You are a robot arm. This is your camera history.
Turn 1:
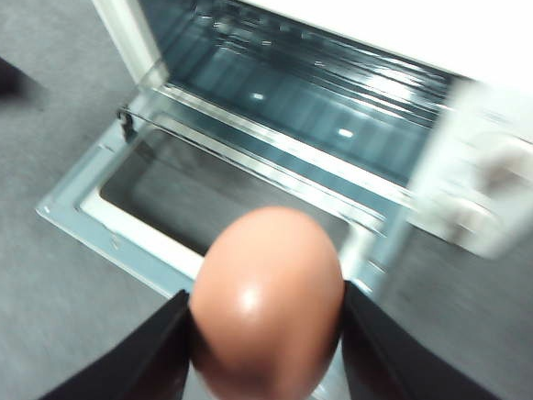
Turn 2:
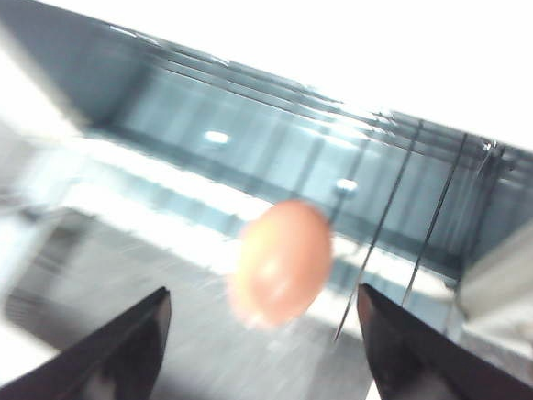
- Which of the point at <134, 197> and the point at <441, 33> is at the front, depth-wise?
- the point at <441, 33>
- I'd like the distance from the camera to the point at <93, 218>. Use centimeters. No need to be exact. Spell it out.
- thirty-two centimetres
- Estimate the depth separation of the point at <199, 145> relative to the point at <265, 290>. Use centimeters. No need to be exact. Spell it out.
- eleven centimetres
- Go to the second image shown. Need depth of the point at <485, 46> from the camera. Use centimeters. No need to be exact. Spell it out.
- nine centimetres
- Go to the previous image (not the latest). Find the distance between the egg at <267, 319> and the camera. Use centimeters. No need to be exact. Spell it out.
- ten centimetres
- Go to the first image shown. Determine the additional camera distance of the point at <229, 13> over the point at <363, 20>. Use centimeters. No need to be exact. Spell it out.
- twenty-three centimetres
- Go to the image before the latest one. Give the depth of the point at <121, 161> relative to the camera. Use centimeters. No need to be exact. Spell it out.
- forty-four centimetres
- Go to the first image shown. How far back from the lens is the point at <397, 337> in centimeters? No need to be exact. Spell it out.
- nine centimetres
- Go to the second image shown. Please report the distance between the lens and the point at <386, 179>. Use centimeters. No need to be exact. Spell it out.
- twenty-eight centimetres
